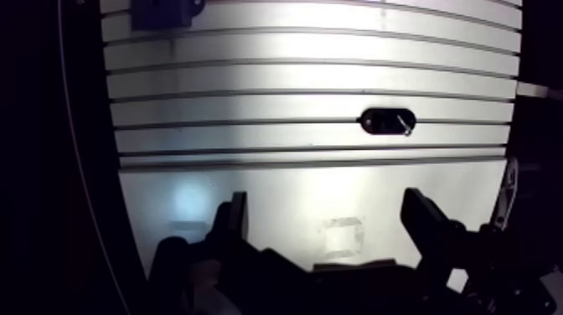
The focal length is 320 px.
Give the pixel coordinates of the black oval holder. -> (387, 121)
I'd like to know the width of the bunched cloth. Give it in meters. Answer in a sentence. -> No bunched cloth in view, so I can't say.
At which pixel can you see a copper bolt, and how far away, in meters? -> I can't tell, because I don't see any copper bolt.
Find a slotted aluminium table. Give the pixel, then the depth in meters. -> (276, 79), 0.504 metres
